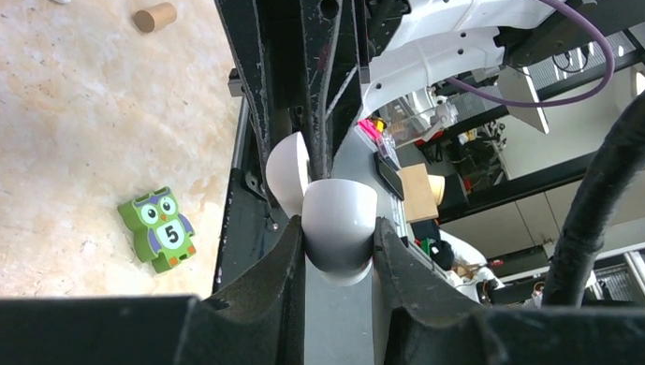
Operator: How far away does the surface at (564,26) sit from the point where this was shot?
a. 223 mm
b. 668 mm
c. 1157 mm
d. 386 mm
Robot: d
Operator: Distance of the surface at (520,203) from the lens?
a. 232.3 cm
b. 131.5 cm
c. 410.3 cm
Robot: c
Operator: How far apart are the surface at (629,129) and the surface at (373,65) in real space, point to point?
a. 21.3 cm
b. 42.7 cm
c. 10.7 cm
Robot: b
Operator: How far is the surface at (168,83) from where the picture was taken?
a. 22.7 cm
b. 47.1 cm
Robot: b
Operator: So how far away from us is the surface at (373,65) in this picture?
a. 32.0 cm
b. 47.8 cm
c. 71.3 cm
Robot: b
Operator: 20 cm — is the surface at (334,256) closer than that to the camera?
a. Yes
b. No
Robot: a
